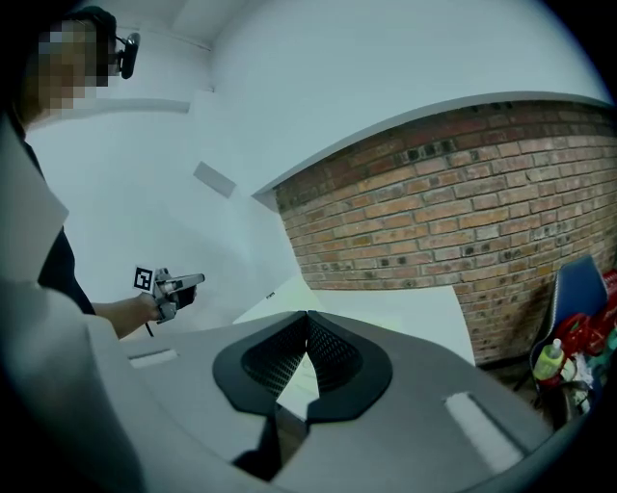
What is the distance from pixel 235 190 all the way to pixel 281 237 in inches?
14.87

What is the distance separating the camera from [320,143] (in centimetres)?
45.9

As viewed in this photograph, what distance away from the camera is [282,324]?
0.084 metres

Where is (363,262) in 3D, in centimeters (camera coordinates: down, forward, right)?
(10.1, 67.3, 26.9)

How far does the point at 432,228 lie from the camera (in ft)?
1.535

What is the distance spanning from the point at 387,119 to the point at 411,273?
607mm

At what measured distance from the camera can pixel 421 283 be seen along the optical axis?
543 millimetres

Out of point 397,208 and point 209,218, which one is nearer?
point 397,208

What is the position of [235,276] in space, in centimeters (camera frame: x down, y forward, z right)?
(19.3, 73.1, -39.9)

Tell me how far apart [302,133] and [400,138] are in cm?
37.9

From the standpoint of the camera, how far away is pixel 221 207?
736mm

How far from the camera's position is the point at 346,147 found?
1.803ft

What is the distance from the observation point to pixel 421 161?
417mm

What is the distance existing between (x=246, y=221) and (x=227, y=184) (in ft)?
0.752

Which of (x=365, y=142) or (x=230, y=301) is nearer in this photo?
(x=365, y=142)

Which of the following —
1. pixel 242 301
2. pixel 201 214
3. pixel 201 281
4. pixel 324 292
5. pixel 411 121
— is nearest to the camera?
pixel 201 281

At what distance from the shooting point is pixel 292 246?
896 millimetres

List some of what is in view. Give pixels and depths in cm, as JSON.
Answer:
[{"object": "table", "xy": [415, 309], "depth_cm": 45.9}]
